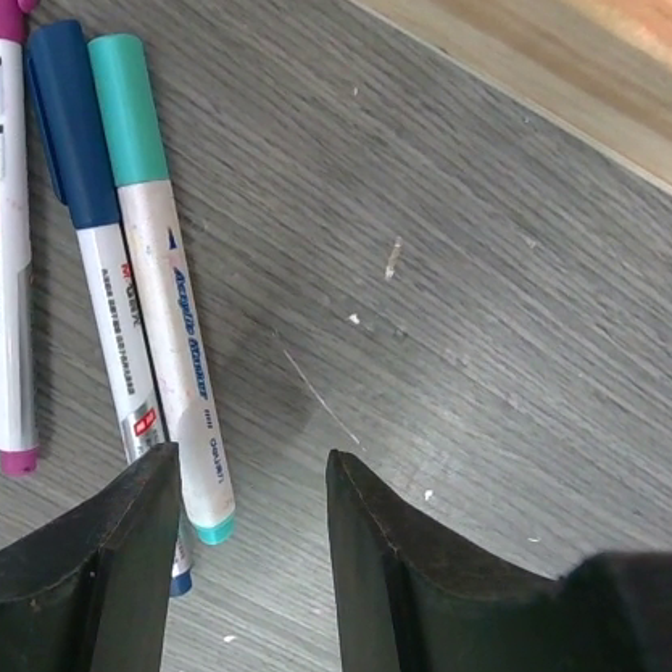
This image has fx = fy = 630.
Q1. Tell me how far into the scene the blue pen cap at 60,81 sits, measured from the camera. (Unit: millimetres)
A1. Estimated at 134 millimetres.

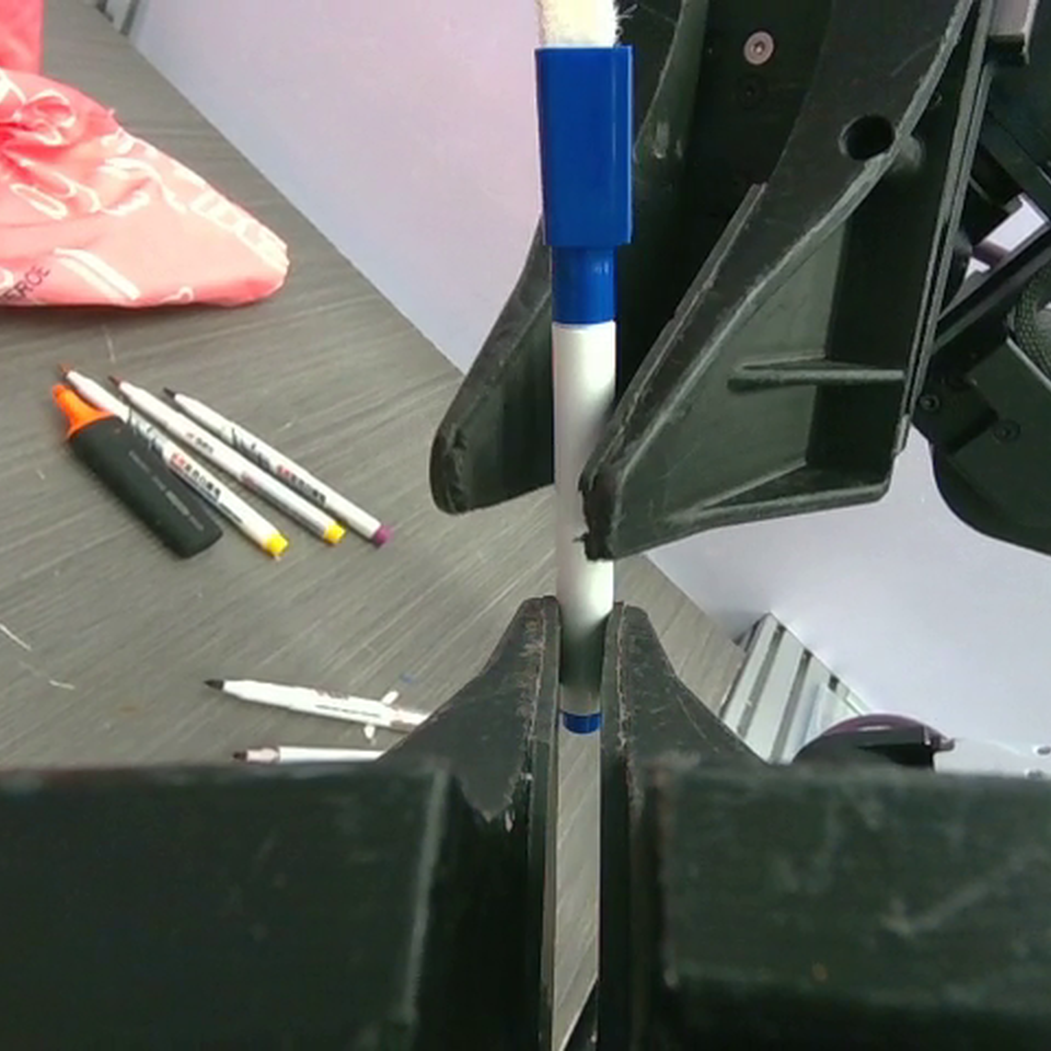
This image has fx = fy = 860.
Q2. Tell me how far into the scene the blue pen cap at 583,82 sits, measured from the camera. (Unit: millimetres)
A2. Estimated at 102 millimetres.

